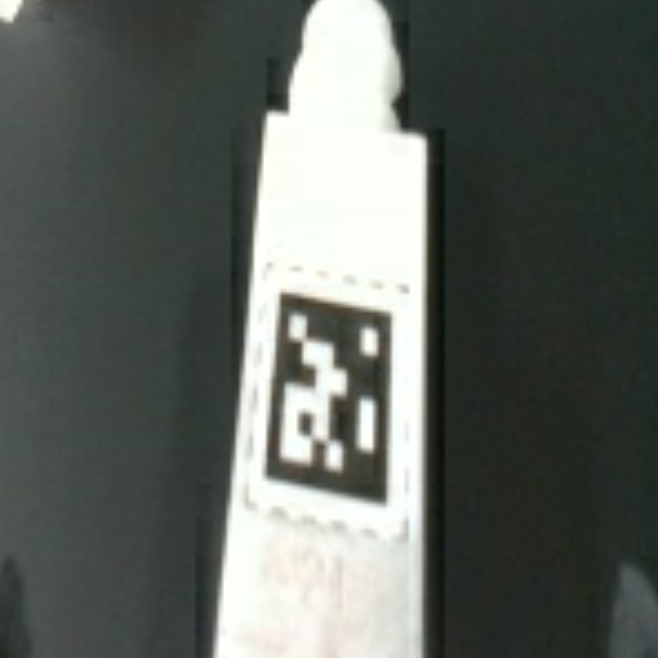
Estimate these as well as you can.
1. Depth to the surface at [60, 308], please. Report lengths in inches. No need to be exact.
The estimated depth of the surface at [60, 308] from the camera is 6 inches.
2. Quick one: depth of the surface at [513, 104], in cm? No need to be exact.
In camera coordinates, the surface at [513, 104] has a depth of 18 centimetres.
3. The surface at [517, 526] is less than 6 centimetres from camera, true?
Nope.
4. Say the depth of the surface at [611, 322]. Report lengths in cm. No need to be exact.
The estimated depth of the surface at [611, 322] from the camera is 16 centimetres.
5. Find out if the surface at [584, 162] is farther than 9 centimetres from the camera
Yep.
